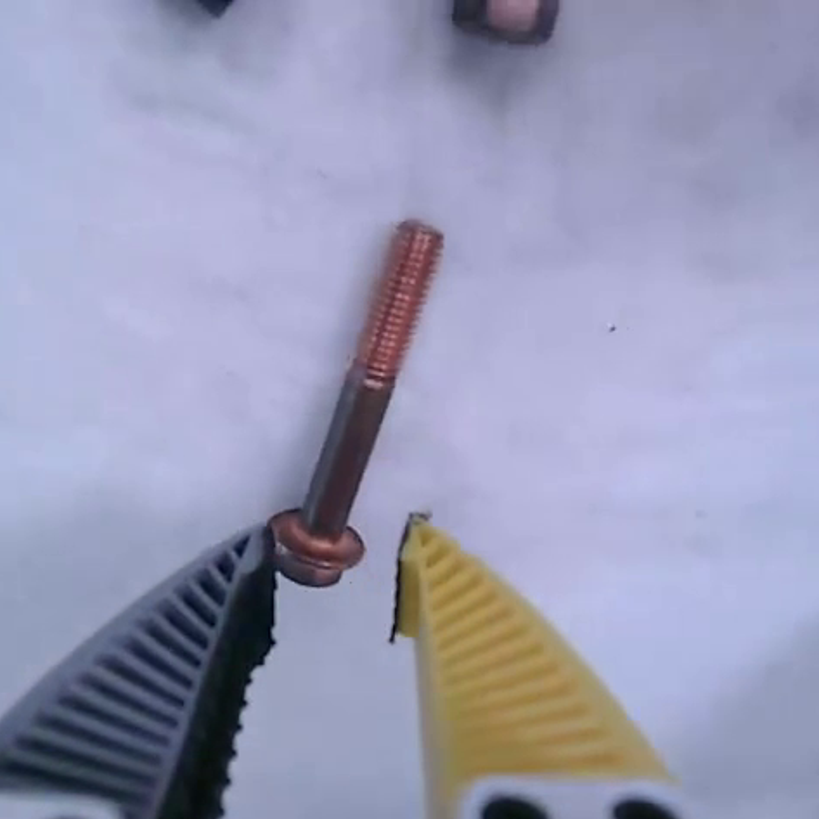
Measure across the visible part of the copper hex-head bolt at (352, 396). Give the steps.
True size ≈ 7.4 cm
Opposite edges: (304, 585), (396, 227)
Size in the image = √((396 - 304)² + (585 - 227)²) = 370 px
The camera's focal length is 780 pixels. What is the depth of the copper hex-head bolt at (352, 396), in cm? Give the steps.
Depth = focal length × true size / size in the image = 780 × 7.4 / 370 = 15.6 cm
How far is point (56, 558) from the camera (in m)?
0.178
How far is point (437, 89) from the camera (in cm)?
14.4
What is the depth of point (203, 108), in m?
0.143
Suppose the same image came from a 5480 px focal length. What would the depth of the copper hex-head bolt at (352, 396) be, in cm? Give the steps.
Depth = focal length × true size / size in the image = 5480 × 7.4 / 370 = 109.6 cm
